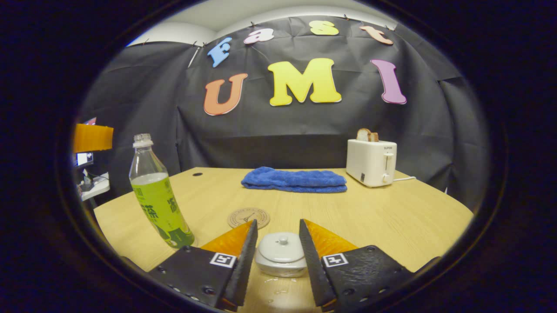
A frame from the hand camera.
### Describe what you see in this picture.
A gripper reaches over a wooden table holding a green-labelled bottle, a blue towel, a white toaster, a round coaster and a white lidded dish, with colourful letters on a dark backdrop behind.

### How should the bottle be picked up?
Grip it gently around the body, keeping it upright.

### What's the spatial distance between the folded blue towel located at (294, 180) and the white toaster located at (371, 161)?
Close to 25.5 centimetres.

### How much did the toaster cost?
Can't tell from the photo.

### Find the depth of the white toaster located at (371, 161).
The camera is 36.2 centimetres from the white toaster located at (371, 161).

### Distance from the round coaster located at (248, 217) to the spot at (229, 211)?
It comes to 5.9 centimetres.

